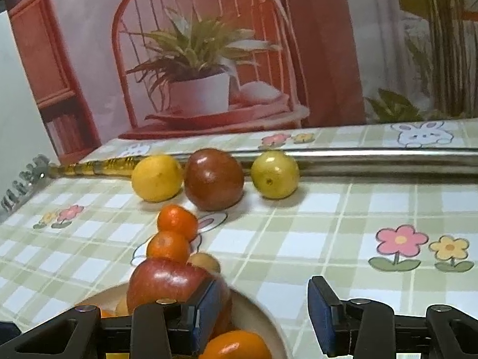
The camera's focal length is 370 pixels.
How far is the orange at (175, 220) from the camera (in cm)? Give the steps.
Physical size ≈ 3.8 cm
Edges: (159, 214), (197, 228)
Size in pixels = √((197 − 159)² + (228 − 214)²) = 40 px
Depth = focal length × physical size / size in pixels = 370 × 3.8 / 40 = 35.1 cm
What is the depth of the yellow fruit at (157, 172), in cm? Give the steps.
Physical size ≈ 5.4 cm
Edges: (157, 154), (157, 202)
Size in pixels = 202 − 154 = 48 px
Depth = focal length × physical size / size in pixels = 370 × 5.4 / 48 = 41.6 cm
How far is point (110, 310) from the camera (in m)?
0.249
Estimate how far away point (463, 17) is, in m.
0.536
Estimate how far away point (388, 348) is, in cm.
7.1
